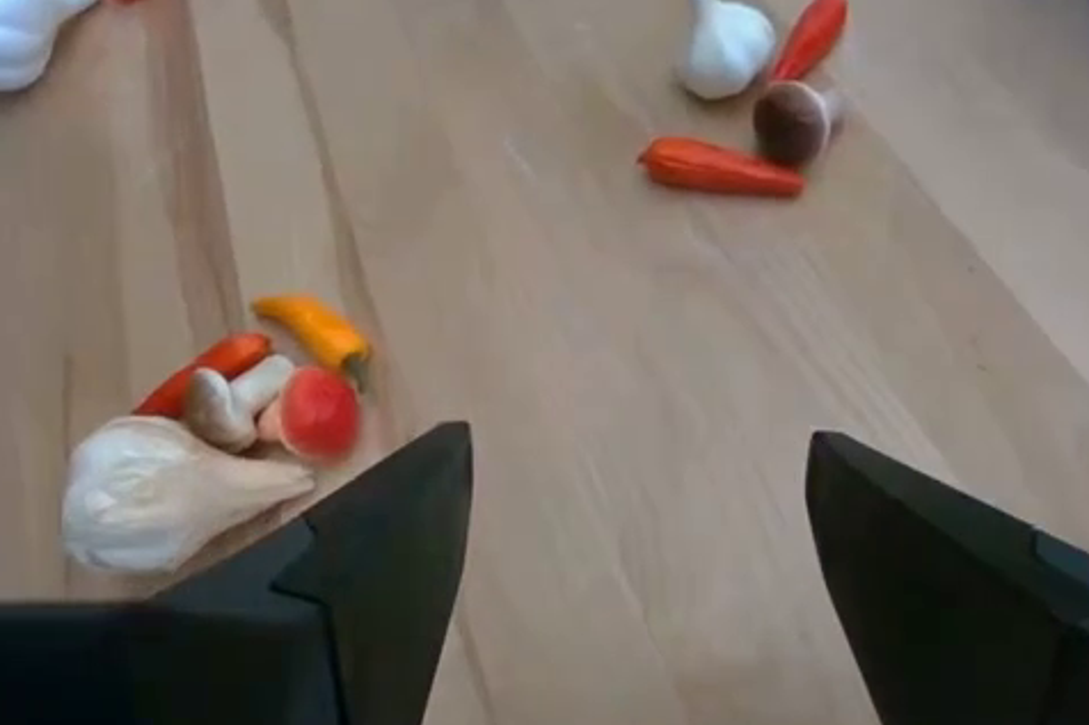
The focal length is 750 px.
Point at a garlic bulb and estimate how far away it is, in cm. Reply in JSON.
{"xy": [735, 37], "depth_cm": 26.0}
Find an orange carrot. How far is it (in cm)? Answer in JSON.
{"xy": [694, 165], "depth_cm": 25.4}
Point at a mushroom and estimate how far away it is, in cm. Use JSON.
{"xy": [225, 403], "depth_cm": 23.2}
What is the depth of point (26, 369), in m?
0.280
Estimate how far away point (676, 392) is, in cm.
22.8
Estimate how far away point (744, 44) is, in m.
0.260
